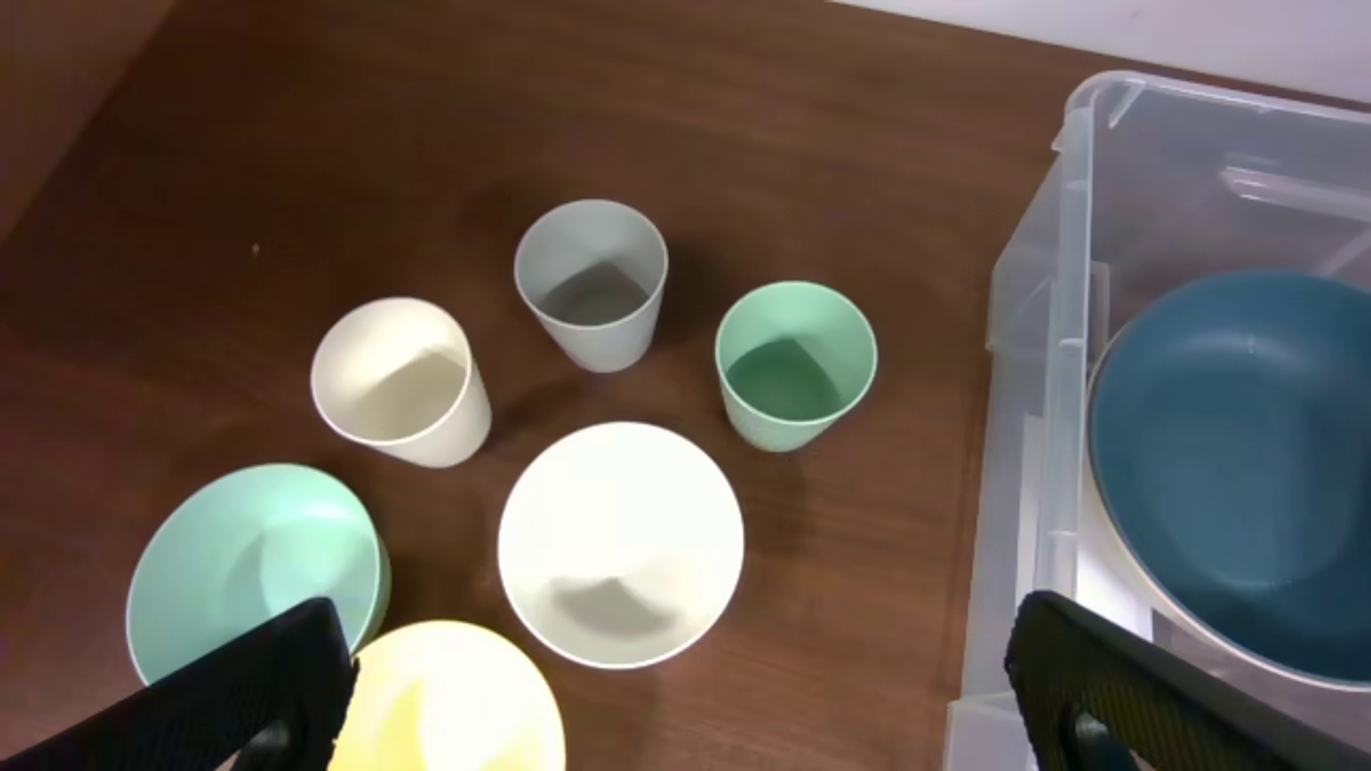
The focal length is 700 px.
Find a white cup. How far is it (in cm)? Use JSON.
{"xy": [397, 382], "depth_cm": 38.4}
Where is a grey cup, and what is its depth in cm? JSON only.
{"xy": [590, 281], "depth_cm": 42.1}
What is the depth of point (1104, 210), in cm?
40.0
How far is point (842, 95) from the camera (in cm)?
50.7
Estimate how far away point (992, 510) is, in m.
0.39
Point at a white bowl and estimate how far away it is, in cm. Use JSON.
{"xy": [624, 542], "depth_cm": 38.5}
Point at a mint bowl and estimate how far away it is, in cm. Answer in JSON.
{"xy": [253, 579], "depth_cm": 37.6}
